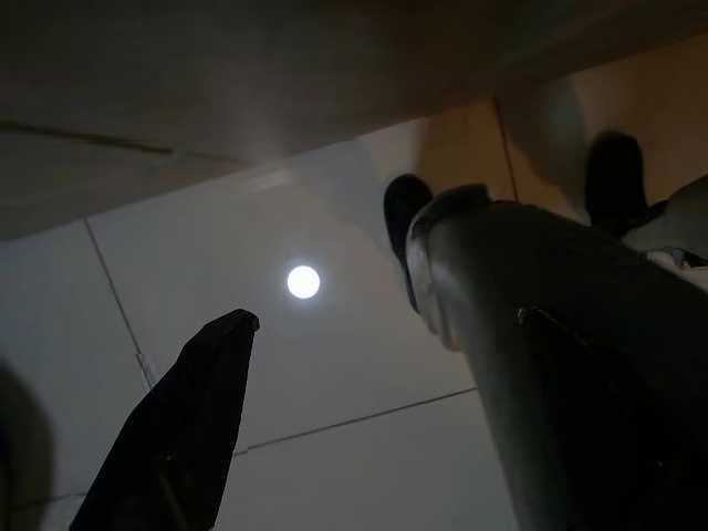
Prompt: which one closer to camera, the spot at [229, 391] or the spot at [323, 439]?
Response: The spot at [229, 391] sits closer.

Prompt: What's the depth of the spot at [651, 131] in this frame?
Response: Estimated at 0.549 m.

Prompt: Work out how far the spot at [412, 406] is from the camera's viewpoint.
Response: The spot at [412, 406] sits about 0.645 m away.

Prompt: What is the true 3D distance from the spot at [323, 439] to the spot at [310, 263]?
Response: Close to 0.266 m.

Prompt: Taking 0.3 m as the threshold, is the spot at [436, 413] beyond it from the camera?
Response: yes

Prompt: The spot at [388, 241] and the spot at [651, 131]: distance?
Response: I get 0.350 m.

Prompt: How far is the spot at [310, 263] from where the picture was taken?
Response: 0.607 m from the camera.

Prompt: Determine the distance from the spot at [229, 391] to the spot at [412, 406].
Response: About 0.595 m, straight-line.

